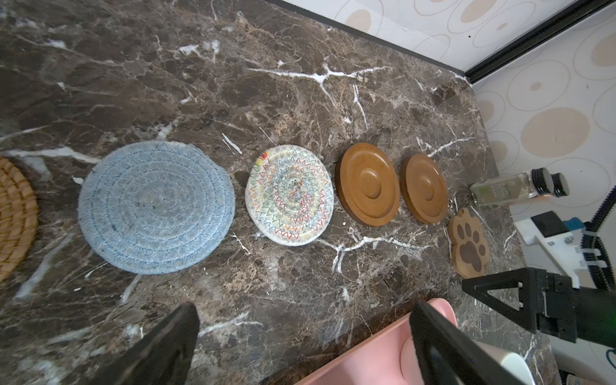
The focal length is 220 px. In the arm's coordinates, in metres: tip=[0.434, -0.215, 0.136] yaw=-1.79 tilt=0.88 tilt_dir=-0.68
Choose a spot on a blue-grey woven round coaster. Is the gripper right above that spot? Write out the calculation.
Blue-grey woven round coaster: at (157, 209)
Where the gripper would land: (239, 289)
Error right in the image ≈ -0.072 m
Error up in the image ≈ 0.062 m
Image right, in the arm's axes = (cos(yaw), sin(yaw)) = (cos(-1.79), sin(-1.79)) = (-0.217, -0.976)
Image up, in the arm's axes = (-sin(yaw), cos(yaw)) = (0.976, -0.217)
Move = error right · image right + error up · image up = -0.072 · (-0.217, -0.976) + 0.062 · (0.976, -0.217) = (0.076, 0.057) m
Goal = tip + move = (0.434, -0.215) + (0.076, 0.057) = (0.510, -0.158) m
Length of the move = √(0.076² + 0.057²) = 0.095 m
Lined up (within 0.02 m)? 0.095 ≥ 0.02, so no
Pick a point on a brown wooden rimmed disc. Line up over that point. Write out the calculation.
Brown wooden rimmed disc: at (366, 178)
Where the gripper would land: (239, 289)
Error right in the image ≈ 0.160 m
Error up in the image ≈ 0.125 m
Image right, in the arm's axes = (cos(yaw), sin(yaw)) = (cos(-1.79), sin(-1.79)) = (-0.217, -0.976)
Image up, in the arm's axes = (-sin(yaw), cos(yaw)) = (0.976, -0.217)
Move = error right · image right + error up · image up = 0.160 · (-0.217, -0.976) + 0.125 · (0.976, -0.217) = (0.087, -0.183) m
Goal = tip + move = (0.434, -0.215) + (0.087, -0.183) = (0.521, -0.398) m
Length of the move = √(0.087² + (-0.183)²) = 0.203 m
Lined up before the move (within 0.02 m)? 0.203 ≥ 0.02, so no
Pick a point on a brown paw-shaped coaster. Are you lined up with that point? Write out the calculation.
Brown paw-shaped coaster: at (469, 245)
Where the gripper would land: (239, 289)
Error right in the image ≈ 0.408 m
Error up in the image ≈ 0.047 m
Image right, in the arm's axes = (cos(yaw), sin(yaw)) = (cos(-1.79), sin(-1.79)) = (-0.217, -0.976)
Image up, in the arm's axes = (-sin(yaw), cos(yaw)) = (0.976, -0.217)
Move = error right · image right + error up · image up = 0.408 · (-0.217, -0.976) + 0.047 · (0.976, -0.217) = (-0.043, -0.408) m
Goal = tip + move = (0.434, -0.215) + (-0.043, -0.408) = (0.391, -0.623) m
Length of the move = √((-0.043)² + (-0.408)²) = 0.410 m
Lined up (within 0.02 m)? 0.410 ≥ 0.02, so no
